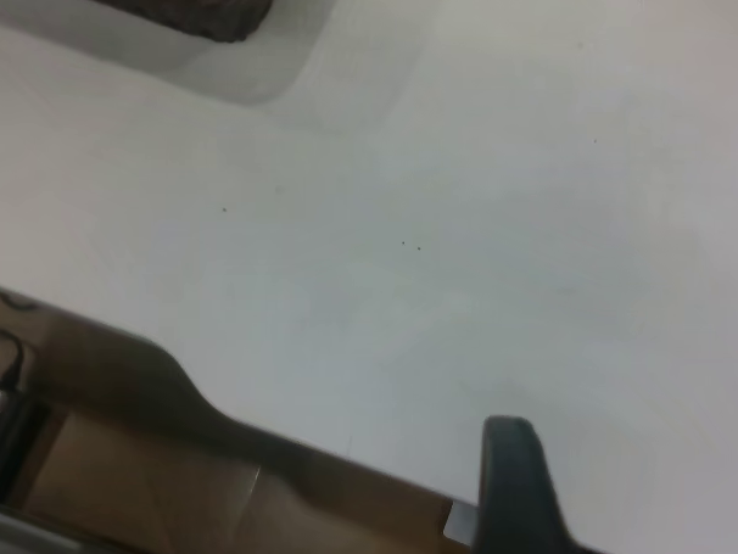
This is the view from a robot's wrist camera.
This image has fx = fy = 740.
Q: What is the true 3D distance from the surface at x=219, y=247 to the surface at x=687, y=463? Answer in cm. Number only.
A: 28.9
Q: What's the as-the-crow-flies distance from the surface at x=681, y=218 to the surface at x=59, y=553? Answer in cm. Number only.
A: 65.7
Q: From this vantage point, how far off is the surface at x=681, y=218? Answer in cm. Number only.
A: 45.4
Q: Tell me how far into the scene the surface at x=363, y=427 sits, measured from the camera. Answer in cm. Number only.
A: 40.7
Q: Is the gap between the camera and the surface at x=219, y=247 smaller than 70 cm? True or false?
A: true
